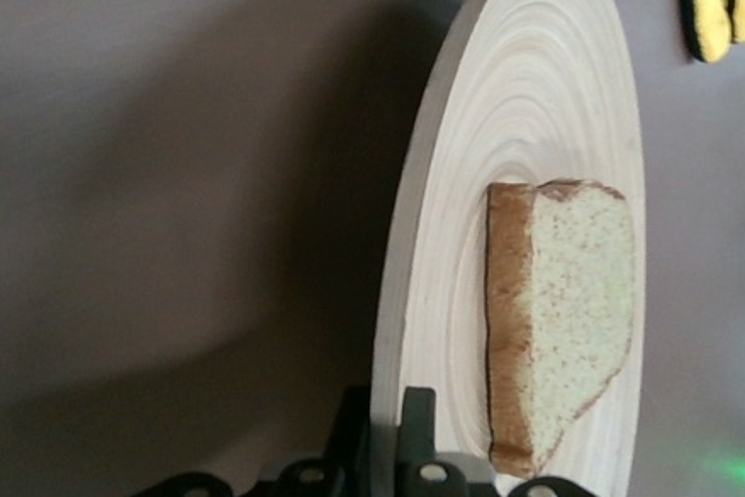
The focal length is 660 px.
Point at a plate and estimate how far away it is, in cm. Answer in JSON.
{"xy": [533, 78], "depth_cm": 25.9}
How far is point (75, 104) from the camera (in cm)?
16.3
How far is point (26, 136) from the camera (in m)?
0.154
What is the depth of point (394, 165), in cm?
26.2
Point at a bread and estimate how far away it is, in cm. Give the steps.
Pixel: (576, 297)
Opposite edges: (560, 180), (560, 445)
Size in pixels = 445 − 180 = 265 px
Physical size ≈ 11.0 cm
Depth = focal length × physical size ÷ size in pixels = 660 × 11.0 ÷ 265 = 27.4 cm
